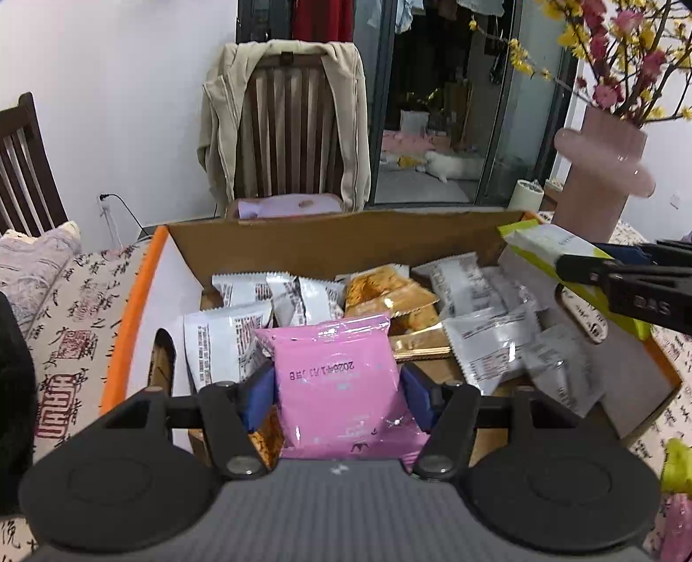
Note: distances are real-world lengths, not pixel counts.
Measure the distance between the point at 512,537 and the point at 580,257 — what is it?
190 mm

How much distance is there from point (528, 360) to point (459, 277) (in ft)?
0.286

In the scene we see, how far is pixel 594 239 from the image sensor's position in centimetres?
32.6

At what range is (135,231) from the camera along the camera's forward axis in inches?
52.76

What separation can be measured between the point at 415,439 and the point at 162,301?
0.526 ft

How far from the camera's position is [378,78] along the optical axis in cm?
151.1

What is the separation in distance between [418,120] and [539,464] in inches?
143.17

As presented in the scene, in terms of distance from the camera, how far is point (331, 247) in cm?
25.6

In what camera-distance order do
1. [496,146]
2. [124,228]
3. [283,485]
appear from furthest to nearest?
[496,146]
[124,228]
[283,485]

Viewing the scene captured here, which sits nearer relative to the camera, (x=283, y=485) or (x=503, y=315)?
(x=283, y=485)

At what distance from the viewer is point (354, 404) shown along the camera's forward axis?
0.435 ft

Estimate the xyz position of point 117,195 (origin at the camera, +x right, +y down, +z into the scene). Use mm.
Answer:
(-1021, -388, 1180)

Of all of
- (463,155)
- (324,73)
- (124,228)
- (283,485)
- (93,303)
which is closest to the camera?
(283,485)

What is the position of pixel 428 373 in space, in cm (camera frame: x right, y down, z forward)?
(5.7, 6.3, 21.4)

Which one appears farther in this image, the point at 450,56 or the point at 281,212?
the point at 450,56

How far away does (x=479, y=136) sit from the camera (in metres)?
2.758

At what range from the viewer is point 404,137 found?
3062 mm

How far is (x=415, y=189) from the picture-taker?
2340mm

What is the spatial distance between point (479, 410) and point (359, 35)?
194.5 centimetres

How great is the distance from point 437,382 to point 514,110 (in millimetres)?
2324

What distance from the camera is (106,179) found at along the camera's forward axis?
105.9 cm

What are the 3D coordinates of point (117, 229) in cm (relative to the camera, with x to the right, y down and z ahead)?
(-98.0, -22.9, 115.9)

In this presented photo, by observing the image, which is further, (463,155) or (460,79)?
(460,79)
